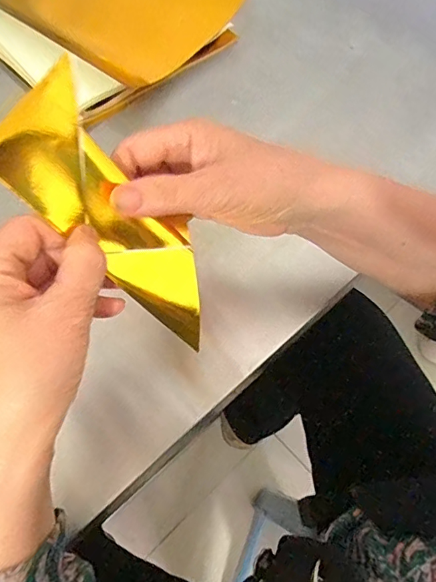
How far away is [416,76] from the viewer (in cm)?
50.3

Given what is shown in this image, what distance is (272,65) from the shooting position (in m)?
0.513

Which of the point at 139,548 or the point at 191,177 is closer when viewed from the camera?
the point at 191,177

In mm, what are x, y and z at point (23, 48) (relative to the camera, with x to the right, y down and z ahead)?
(-198, -247, 472)

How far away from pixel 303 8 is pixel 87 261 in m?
0.453

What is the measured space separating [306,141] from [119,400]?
0.337 metres

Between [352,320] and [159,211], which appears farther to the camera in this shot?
[352,320]

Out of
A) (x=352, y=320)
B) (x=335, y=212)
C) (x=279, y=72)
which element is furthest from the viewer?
(x=352, y=320)

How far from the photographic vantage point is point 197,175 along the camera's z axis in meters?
0.256

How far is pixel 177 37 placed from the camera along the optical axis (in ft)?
1.636

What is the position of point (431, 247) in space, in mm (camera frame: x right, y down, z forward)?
(139, -28, 306)

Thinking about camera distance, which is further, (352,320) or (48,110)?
(352,320)

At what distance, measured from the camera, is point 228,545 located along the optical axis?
1011mm

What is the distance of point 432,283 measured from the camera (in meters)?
0.323

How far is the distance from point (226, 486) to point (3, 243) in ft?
3.047

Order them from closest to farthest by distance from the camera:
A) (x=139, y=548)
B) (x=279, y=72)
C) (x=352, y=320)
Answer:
1. (x=279, y=72)
2. (x=352, y=320)
3. (x=139, y=548)

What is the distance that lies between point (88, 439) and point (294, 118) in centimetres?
39.2

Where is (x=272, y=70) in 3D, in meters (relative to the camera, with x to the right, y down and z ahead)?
(0.059, -0.242, 0.512)

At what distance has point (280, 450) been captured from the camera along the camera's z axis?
3.423ft

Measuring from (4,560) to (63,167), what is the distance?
19.1 cm

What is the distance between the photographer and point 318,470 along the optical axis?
56.7 centimetres

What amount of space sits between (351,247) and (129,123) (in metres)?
0.343

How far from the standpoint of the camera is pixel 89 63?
0.439 m
